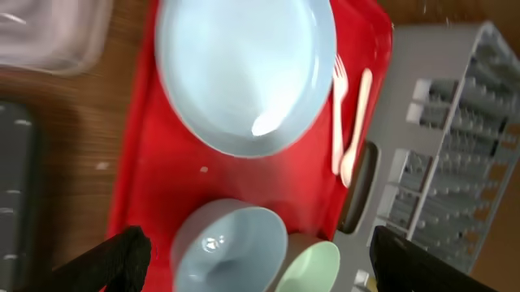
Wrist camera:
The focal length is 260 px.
In the pointing direction, the distance still to close between the jaws and the plate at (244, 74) is 18.1 centimeters.
The side offset from the fingertips to the plate works out to 1.5 centimeters to the left.
